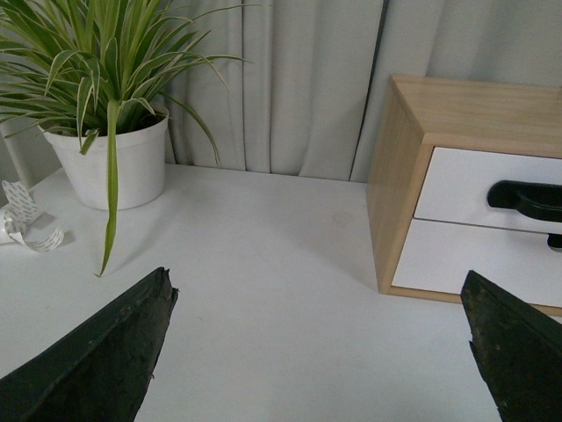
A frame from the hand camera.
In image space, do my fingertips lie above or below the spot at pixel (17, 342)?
The fingertips appear above the spot at pixel (17, 342) in the picture.

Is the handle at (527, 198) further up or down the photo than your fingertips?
The handle at (527, 198) is further up in the photo.

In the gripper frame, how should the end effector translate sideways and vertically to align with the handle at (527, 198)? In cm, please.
The sideways and vertical offset from the gripper's axis to the handle at (527, 198) is 22.2 cm to the right and 8.2 cm down.

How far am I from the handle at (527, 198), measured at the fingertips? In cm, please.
The straight-line distance between the gripper tips and the handle at (527, 198) is 31.8 cm.

